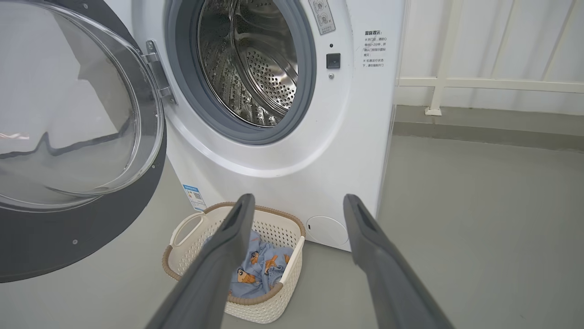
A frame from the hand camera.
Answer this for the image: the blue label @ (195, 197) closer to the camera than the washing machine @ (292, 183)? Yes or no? no
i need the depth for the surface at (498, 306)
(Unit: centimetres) 41.8 cm
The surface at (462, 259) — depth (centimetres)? 51.2 cm
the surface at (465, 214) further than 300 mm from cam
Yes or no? yes
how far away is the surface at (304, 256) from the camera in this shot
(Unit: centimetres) 57.0 cm
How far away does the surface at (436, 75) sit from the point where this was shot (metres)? 0.982 m
